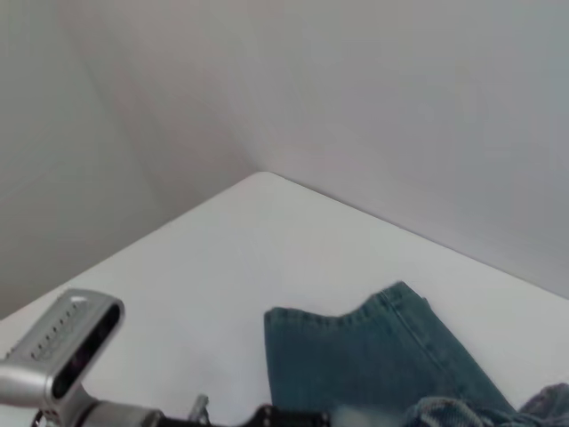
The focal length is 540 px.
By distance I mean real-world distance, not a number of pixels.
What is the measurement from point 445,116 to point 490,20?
11.3cm

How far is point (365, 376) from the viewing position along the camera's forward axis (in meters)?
0.51

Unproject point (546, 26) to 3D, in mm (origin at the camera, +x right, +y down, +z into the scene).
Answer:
(173, -128, 369)

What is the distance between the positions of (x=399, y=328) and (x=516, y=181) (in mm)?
181

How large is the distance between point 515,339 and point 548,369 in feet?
0.14

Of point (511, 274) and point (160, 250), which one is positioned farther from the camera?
point (160, 250)

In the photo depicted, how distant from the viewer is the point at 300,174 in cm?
82.4

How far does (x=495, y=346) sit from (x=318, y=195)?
381mm

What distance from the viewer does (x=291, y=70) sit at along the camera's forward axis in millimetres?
663

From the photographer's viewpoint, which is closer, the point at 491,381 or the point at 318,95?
the point at 491,381

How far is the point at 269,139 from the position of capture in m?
0.83

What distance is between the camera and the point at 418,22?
454 millimetres

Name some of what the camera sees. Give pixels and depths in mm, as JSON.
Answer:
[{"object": "shorts", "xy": [374, 356], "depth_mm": 526}]

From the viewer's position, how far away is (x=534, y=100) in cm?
41.3

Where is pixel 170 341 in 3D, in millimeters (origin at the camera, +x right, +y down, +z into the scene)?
(-143, 150, 641)

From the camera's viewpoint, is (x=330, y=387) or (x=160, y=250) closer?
(x=330, y=387)

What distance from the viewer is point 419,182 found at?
23.45 inches

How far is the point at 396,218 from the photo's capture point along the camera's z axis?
2.230ft
